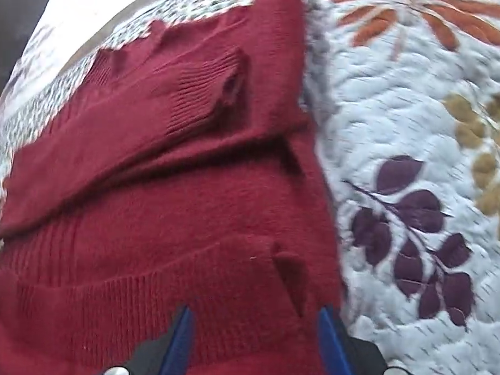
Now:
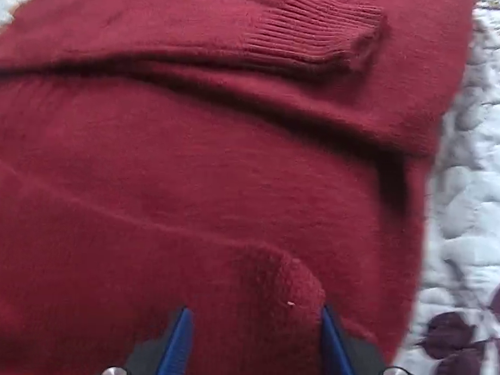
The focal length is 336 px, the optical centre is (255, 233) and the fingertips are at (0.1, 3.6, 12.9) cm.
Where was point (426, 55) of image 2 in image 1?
[272, 62]
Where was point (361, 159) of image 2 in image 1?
[263, 155]
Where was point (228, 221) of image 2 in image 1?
[203, 240]
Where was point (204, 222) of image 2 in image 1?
[190, 248]
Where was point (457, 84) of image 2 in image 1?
[300, 65]
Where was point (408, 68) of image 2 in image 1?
[264, 79]
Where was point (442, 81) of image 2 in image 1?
[286, 73]
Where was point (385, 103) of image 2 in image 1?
[258, 112]
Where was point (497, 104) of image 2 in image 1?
[336, 56]
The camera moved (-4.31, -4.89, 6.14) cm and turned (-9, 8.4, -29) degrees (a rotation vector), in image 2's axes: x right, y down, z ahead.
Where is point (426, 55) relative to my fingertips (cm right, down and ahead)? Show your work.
In image 1: (272, 62)
Lens distortion: too large to triangulate
Depth ≈ 14.5 cm
Right of the camera ≈ 9.2 cm
Down from the camera ≈ -9.6 cm
Offset = (right, down, depth) - fingertips = (9.2, -9.6, 14.5) - (0.1, 3.6, 12.9) = (9.1, -13.2, 1.6) cm
Between the fingers? no
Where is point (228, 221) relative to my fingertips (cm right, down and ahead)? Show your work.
In image 1: (203, 240)
Lens distortion: small
Corrected for the turn = (203, 240) rotated by (9, -8.4, 29) degrees = (169, 148)
Shift in y = 148 - 221 = -73 px
Pixels from centre = 148 - 233 = -85 px
Depth = (focal length × move down - pixels from centre × move ahead) / shift = (336 × (-4.89) - (-85) × 6.14) / (-73) = (-1643.04 - (-521.9)) / (-73) = -1121.14 / (-73) = 15.4 cm
Right of the camera = (x - centre x) × depth / focal length = (228 - 255) × 15.4 / 336 = -1.2 cm
Down from the camera = (y - centre y) × depth / focal length = (221 - 233) × 15.4 / 336 = -0.6 cm
Offset = (right, down, depth) - fingertips = (-1.2, -0.6, 15.4) - (0.1, 3.6, 12.9) = (-1.3, -4.2, 2.5) cm
Between the fingers? no
